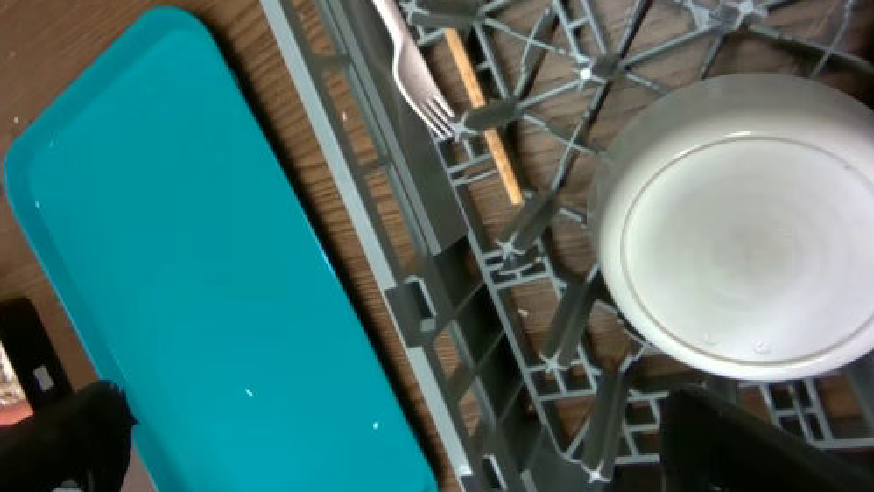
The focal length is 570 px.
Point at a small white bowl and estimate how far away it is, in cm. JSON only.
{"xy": [759, 223], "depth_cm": 18.7}
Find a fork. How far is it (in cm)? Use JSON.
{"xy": [417, 84], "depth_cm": 30.4}
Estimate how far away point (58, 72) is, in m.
0.470
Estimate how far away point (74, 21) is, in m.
0.447
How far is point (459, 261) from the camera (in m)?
0.312
